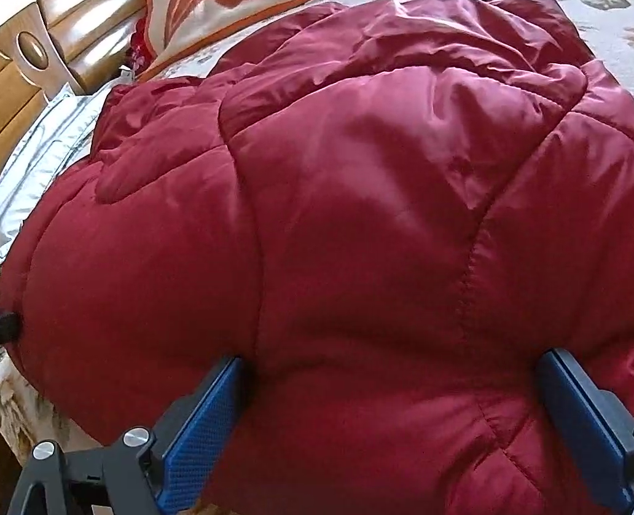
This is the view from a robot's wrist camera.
Say the depth of point (x=257, y=44). Measure in cm. Leave out the unit. -> 23
Is the camera more than 20 centimeters away from point (x=526, y=264)? -> No
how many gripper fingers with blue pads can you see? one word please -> two
Work out how far the jacket near (x=386, y=229) is from the camera's viewpoint. Measure in cm. Leave out the unit. -> 10
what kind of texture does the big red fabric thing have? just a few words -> puffy with stitched quilting lines
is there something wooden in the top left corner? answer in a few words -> yes, there is
